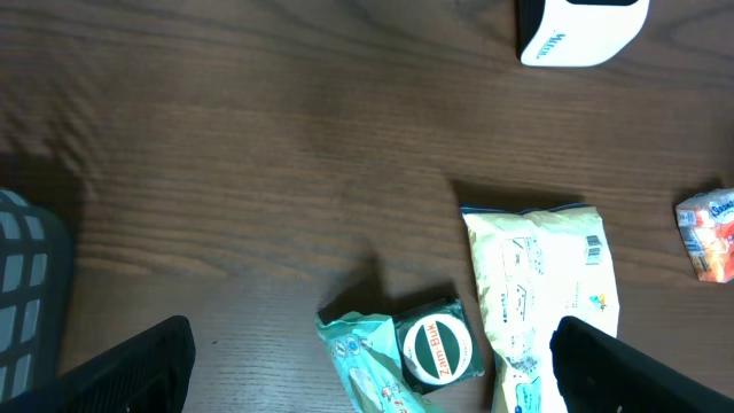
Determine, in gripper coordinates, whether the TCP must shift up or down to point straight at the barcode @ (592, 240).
It's down in the gripper's frame.

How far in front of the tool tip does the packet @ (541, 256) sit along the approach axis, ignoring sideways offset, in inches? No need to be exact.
Approximately 6 inches.

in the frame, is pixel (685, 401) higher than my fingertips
Nope.

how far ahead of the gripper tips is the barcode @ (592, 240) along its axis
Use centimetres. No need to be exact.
18 centimetres ahead.

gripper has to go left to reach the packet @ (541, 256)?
nope

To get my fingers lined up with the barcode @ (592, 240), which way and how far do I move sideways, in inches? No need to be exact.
Roughly 7 inches right for the barcode @ (592, 240).

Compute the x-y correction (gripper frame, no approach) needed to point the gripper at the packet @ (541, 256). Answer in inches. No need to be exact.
The gripper should go 5 inches right and 3 inches down.

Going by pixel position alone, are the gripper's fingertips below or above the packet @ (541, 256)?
In the frame, the gripper's fingertips are below the packet @ (541, 256).

